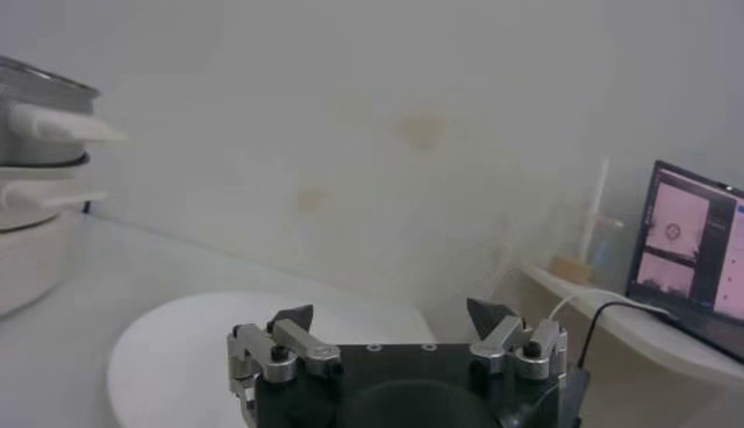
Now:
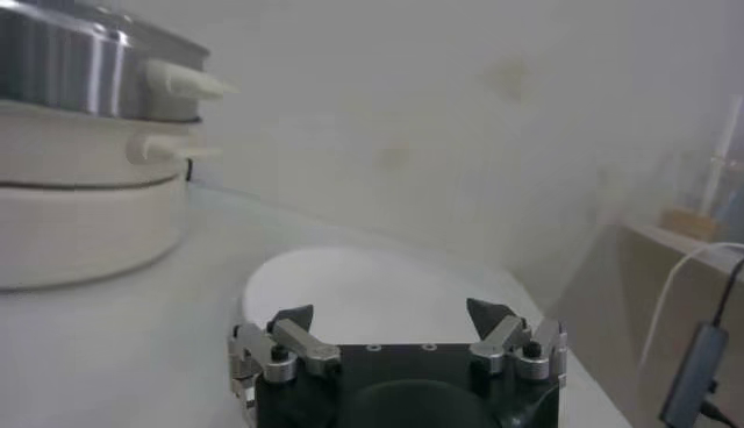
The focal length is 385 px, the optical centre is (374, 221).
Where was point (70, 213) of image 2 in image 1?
out of view
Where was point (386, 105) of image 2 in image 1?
[301, 148]
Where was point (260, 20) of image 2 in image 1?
[175, 56]
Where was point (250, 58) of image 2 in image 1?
[162, 93]
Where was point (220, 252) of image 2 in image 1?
[104, 298]
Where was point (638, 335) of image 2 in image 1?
hidden
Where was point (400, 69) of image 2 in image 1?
[315, 114]
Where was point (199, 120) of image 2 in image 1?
[85, 161]
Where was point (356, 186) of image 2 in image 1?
[269, 226]
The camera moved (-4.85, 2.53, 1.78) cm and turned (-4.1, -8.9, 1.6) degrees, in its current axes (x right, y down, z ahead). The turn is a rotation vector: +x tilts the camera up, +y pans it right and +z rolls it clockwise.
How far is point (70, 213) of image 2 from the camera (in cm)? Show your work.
Match in image 1: out of view, so can't triangulate
Estimated depth ≈ 29.7 cm
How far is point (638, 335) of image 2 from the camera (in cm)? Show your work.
Match in image 1: hidden, so can't triangulate
Estimated depth ≈ 75.1 cm
